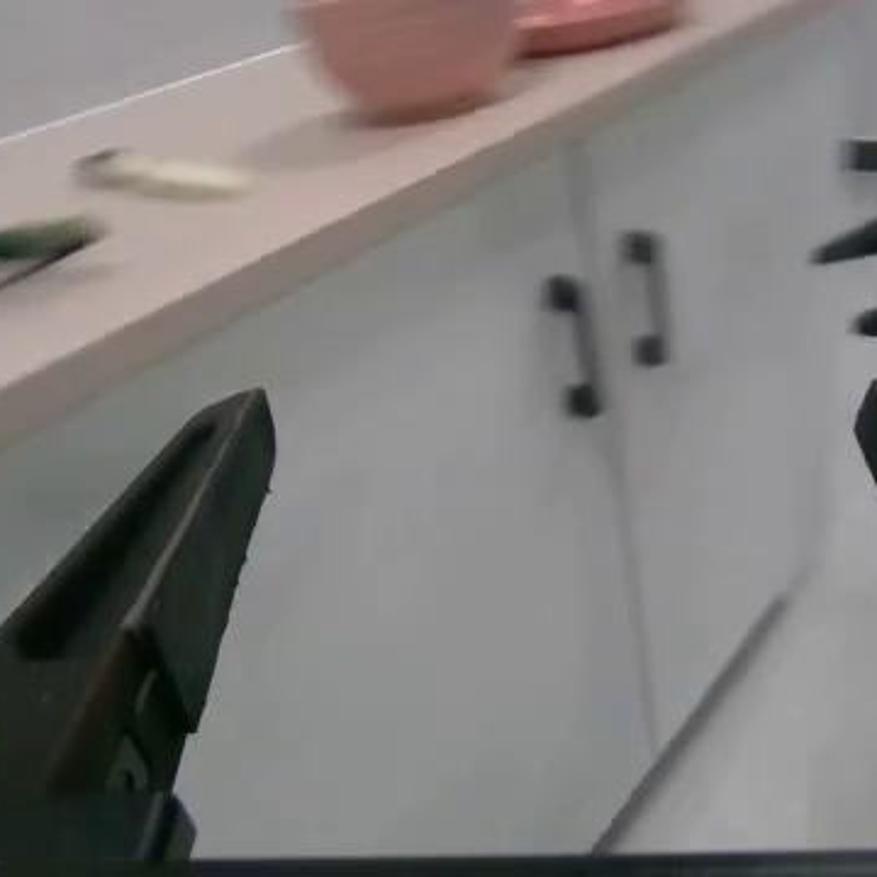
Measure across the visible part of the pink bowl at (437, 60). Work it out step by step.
True size ≈ 11.7 cm
Opposite edges: (320, 60), (512, 60)
Apparent size = 512 - 320 = 192 px
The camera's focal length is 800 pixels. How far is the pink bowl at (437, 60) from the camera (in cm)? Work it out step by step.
Distance from the camera = focal length * true size / apparent size = 800 * 11.7 / 192 = 48.8 cm
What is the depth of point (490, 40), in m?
0.47
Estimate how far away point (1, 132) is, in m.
0.76
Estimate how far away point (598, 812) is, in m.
0.82
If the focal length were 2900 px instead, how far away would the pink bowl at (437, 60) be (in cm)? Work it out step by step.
Distance from the camera = focal length * true size / apparent size = 2900 * 11.7 / 192 = 176.7 cm
